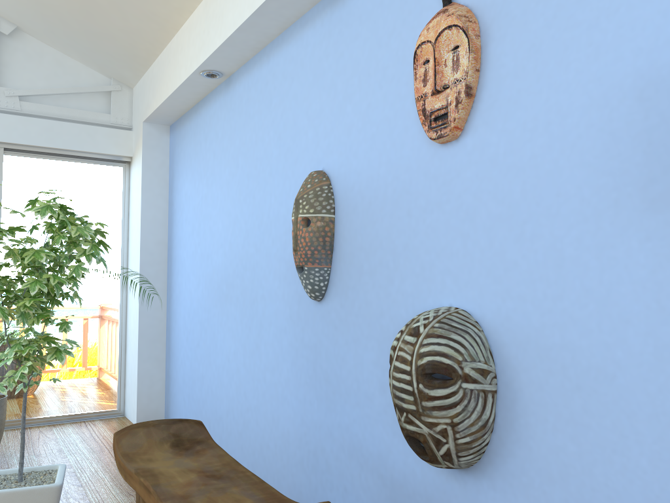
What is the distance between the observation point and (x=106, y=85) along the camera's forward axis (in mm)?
4532

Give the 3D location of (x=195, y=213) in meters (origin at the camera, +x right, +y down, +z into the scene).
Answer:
(-0.90, -0.25, 3.78)

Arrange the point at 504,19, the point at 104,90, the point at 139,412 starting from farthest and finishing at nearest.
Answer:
the point at 104,90 > the point at 139,412 > the point at 504,19

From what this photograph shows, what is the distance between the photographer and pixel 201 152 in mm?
3713

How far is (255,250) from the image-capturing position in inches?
116

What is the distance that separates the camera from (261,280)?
113 inches

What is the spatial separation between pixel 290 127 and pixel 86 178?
8.08 feet

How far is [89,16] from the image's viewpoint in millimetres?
3712

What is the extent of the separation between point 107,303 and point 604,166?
4.00 meters

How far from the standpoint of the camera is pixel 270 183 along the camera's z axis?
9.24 ft

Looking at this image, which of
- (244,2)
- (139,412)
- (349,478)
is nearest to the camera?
(349,478)

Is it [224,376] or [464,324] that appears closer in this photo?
[464,324]

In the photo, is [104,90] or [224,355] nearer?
[224,355]

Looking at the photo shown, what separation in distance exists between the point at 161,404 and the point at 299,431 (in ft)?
6.89

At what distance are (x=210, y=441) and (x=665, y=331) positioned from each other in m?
1.51

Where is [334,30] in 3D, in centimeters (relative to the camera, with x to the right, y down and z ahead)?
(0, -89, 234)

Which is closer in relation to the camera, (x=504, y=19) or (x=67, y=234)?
(x=504, y=19)

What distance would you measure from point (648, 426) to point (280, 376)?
172cm

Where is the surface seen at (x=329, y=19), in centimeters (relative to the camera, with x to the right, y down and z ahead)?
(-2, -95, 238)

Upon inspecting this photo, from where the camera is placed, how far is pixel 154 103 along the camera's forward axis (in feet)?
13.1

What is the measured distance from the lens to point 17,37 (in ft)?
13.9

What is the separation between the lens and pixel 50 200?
7.84ft

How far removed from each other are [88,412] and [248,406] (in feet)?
6.68
